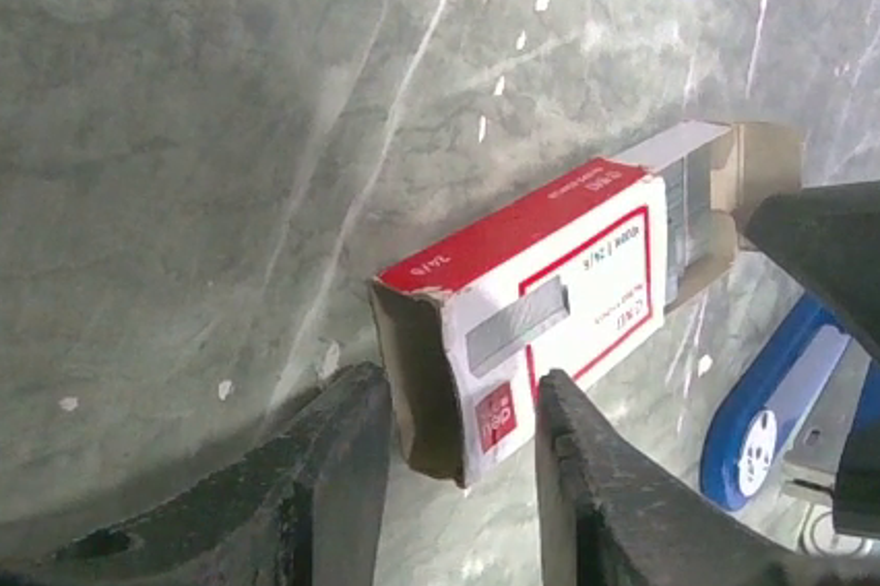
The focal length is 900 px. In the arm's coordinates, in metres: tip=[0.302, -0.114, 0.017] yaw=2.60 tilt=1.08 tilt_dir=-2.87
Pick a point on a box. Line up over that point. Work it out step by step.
Box: at (544, 289)
Spot straight below the gripper: (458, 384)
Offset right in the image ≈ 0.020 m
Offset up in the image ≈ 0.014 m
Image right, in the arm's axes = (cos(yaw), sin(yaw)) = (cos(2.60), sin(2.60)) = (-0.857, 0.516)
Image up, in the arm's axes = (-sin(yaw), cos(yaw)) = (-0.516, -0.857)
Move = offset right * image right + offset up * image up = 0.020 * (-0.857, 0.516) + 0.014 * (-0.516, -0.857) = (-0.024, -0.002) m
New position = tip + move = (0.302, -0.114) + (-0.024, -0.002) = (0.278, -0.116) m
Distance to move = sqrt((-0.024)^2 + (-0.002)^2) = 0.024 m
Lined up to begin with (within 0.02 m)? 0.024 >= 0.02, so no
